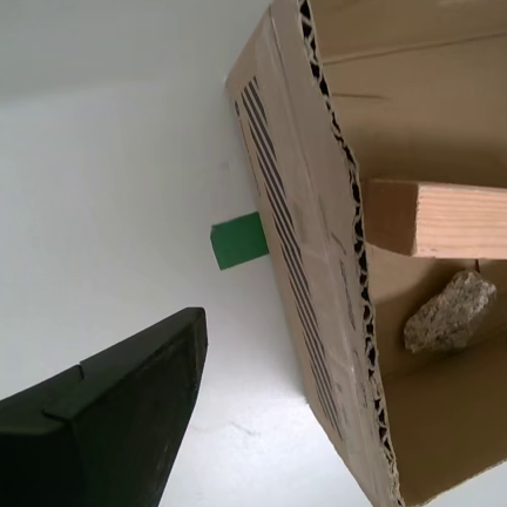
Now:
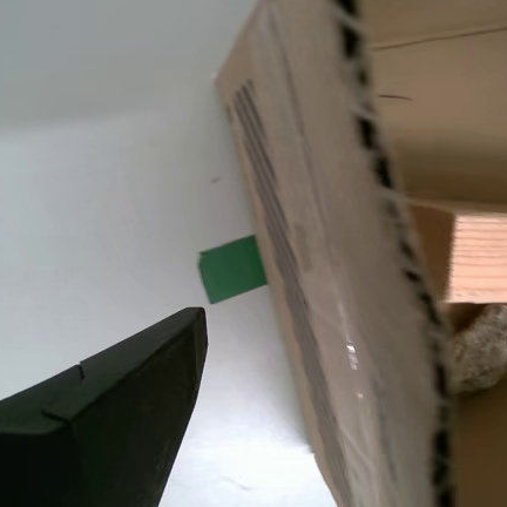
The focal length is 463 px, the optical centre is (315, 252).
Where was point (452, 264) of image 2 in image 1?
[416, 225]
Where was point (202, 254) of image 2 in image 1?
[213, 227]
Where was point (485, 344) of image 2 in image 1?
[454, 305]
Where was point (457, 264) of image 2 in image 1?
[420, 225]
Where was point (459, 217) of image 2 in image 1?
[421, 187]
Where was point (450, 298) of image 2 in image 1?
[415, 253]
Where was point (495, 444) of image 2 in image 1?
[463, 388]
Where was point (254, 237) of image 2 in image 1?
[257, 213]
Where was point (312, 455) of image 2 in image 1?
[308, 405]
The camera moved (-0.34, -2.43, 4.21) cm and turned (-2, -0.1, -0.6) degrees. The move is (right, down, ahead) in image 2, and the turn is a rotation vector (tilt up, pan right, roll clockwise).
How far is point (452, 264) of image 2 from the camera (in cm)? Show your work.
Same point in image 1: (416, 225)
Lens distortion: small
Without the rotation = (416, 225) rotated by (2, 0.1, 0.6) degrees = (417, 210)
Disparity in y = 210 − 264 = -54 px
Pixels from centre = 210 − 252 = -42 px
Depth = (focal length × move down − pixels from centre × move ahead) ÷ disparity = (463 × (-2.43) − (-42) × 4.21) ÷ (-54) = (-1125.09 − (-176.82)) ÷ (-54) = -948.27 ÷ (-54) = 17.6 cm
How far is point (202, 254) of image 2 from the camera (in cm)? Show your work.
Same point in image 1: (213, 227)
Lens distortion: small
Without the rotation = (213, 227) rotated by (2, 0.1, 0.6) degrees = (214, 210)
Disparity in y = 210 − 254 = -44 px
Pixels from centre = 210 − 252 = -42 px
Depth = (focal length × move down − pixels from centre × move ahead) ÷ disparity = (463 × (-2.43) − (-42) × 4.21) ÷ (-44) = (-1125.09 − (-176.82)) ÷ (-44) = -948.27 ÷ (-44) = 21.6 cm
